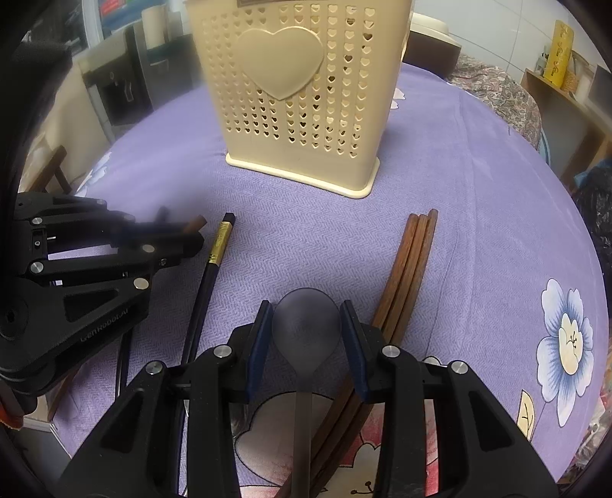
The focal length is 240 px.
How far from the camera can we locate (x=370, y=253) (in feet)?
0.482

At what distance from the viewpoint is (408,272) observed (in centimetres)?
13.3

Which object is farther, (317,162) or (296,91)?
(317,162)

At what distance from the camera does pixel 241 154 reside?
0.185m

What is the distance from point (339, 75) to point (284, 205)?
0.317 feet

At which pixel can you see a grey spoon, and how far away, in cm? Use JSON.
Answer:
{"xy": [306, 326], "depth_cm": 11.7}

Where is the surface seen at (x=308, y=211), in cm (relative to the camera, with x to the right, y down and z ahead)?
(0.1, -2.5, 16.5)

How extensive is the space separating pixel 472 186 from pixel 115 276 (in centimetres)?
28.1

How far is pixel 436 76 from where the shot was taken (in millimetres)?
354

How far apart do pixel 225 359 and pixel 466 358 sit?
0.436 ft

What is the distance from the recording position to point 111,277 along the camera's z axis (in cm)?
7.7

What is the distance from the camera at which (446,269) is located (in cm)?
13.9

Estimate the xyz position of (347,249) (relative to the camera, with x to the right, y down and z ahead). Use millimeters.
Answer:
(26, 1, 148)

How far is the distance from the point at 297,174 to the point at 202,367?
0.151m

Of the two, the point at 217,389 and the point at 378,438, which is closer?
the point at 217,389

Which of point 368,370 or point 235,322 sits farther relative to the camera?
point 235,322

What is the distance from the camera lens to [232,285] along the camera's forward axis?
5.32 inches

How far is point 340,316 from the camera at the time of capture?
0.119 m
